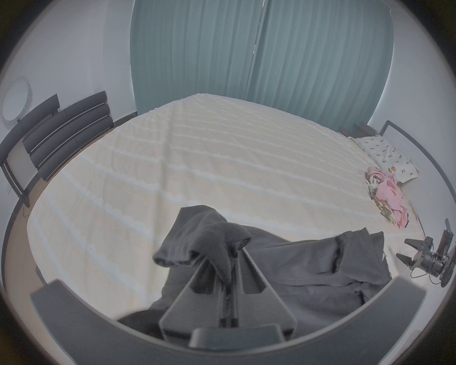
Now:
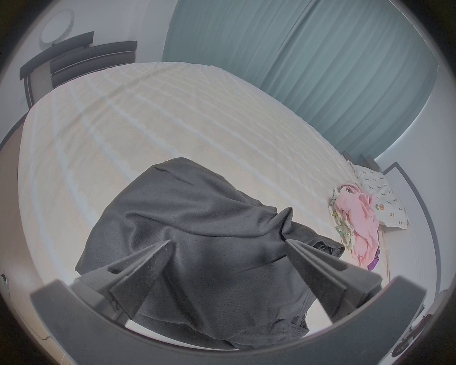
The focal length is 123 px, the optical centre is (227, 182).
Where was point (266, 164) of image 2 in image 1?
[337, 196]
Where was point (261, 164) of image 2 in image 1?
[336, 198]
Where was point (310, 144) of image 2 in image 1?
[329, 145]
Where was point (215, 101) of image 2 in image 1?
[260, 145]
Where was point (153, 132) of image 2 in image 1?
[274, 221]
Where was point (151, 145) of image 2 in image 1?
[287, 236]
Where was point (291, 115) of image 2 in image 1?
[295, 119]
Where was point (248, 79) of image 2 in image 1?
[233, 93]
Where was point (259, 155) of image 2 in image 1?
[330, 190]
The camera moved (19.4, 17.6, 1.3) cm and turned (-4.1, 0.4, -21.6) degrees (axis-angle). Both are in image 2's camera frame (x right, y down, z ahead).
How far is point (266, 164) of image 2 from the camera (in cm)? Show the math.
Match in image 1: (337, 196)
Lens distortion: too large to triangulate
Estimated depth: about 27.5 cm
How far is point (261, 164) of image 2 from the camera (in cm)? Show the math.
Match in image 1: (336, 198)
Lens distortion: too large to triangulate
Estimated depth: about 26.8 cm
